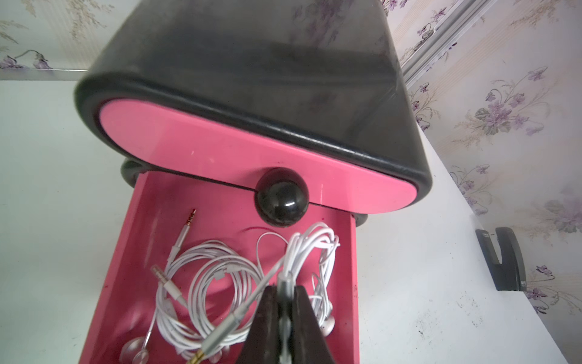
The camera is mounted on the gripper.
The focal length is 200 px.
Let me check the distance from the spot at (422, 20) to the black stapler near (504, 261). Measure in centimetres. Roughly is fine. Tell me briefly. The estimated distance from the black stapler near (504, 261) to the spot at (422, 20) is 46 cm.
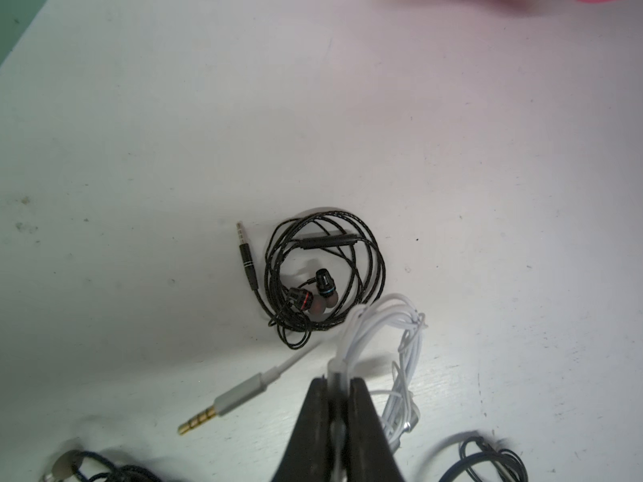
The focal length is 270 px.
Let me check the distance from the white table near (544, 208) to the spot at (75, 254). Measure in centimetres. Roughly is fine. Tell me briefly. The estimated distance from the spot at (75, 254) to the white table near (544, 208) is 32 cm.
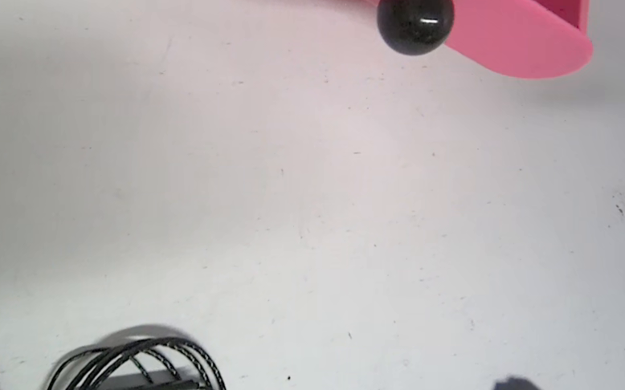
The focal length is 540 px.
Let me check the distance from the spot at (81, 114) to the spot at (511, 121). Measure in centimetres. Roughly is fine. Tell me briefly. The estimated distance from the spot at (511, 121) to the spot at (81, 114) is 28 cm.
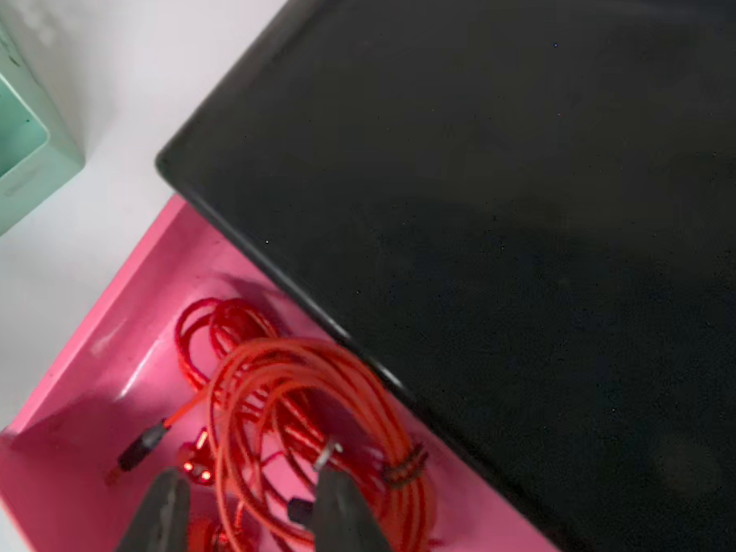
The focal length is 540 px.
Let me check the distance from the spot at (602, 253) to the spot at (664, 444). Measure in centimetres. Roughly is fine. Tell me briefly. The estimated distance from the spot at (664, 444) to the spot at (602, 253) is 3 cm.
